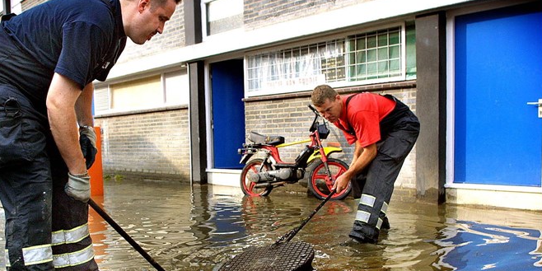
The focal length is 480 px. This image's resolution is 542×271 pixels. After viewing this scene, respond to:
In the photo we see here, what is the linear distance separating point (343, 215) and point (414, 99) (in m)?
2.09

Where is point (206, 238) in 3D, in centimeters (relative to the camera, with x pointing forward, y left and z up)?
(480, 65, -104)

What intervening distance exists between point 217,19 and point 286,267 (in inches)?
297

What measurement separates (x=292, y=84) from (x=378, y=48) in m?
1.71

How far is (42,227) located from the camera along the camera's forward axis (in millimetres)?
2470

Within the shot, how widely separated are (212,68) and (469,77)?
5.19 m

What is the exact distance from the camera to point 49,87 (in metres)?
2.39

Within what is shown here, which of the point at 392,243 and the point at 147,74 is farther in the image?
the point at 147,74

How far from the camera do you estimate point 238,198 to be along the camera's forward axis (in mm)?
7884

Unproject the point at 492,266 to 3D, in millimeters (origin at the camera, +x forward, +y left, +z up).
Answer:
(3641, -1618, -961)

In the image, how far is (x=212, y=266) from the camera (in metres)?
3.76

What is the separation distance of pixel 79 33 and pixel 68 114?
0.41 metres

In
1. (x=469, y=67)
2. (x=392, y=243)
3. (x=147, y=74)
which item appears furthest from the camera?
(x=147, y=74)

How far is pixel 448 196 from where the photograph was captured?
6.79 metres

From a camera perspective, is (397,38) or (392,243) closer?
(392,243)

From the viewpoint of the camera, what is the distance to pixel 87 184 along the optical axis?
255cm

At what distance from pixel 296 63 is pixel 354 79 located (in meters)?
1.21

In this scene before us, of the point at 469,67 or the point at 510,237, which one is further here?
the point at 469,67

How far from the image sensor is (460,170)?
680 centimetres

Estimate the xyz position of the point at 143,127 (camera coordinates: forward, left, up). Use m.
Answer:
(11.50, 3.07, 0.20)

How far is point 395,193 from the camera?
7215 millimetres

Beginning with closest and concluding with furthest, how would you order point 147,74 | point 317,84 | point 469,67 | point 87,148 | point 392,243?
1. point 87,148
2. point 392,243
3. point 469,67
4. point 317,84
5. point 147,74

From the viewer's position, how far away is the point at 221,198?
7971 millimetres
